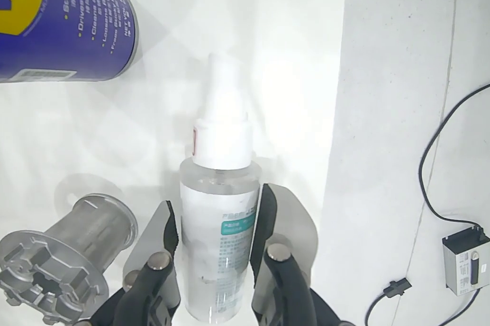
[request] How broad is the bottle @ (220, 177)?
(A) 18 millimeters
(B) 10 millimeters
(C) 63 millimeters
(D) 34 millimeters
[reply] (D) 34 millimeters
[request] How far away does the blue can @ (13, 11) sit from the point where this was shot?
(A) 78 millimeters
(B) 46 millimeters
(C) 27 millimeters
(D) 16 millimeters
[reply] (B) 46 millimeters
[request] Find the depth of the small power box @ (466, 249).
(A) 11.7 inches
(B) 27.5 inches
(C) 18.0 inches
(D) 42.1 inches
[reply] (B) 27.5 inches
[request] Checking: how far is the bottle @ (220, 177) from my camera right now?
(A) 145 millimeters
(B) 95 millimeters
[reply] (B) 95 millimeters
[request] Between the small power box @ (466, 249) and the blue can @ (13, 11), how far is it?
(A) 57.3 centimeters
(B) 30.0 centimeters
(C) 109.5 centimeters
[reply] (C) 109.5 centimeters
